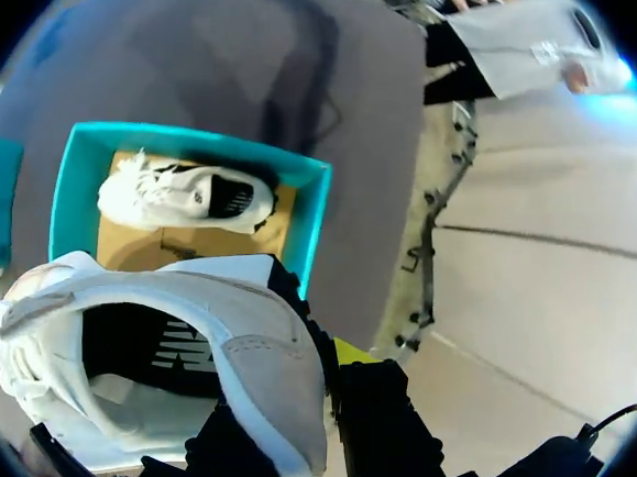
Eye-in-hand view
The estimated depth of pixel (428, 264) from the camera is 1405 mm.
The distance between the lens and pixel (213, 184) is 300 mm.
The z-distance from the camera to pixel (333, 169) is 411 mm.
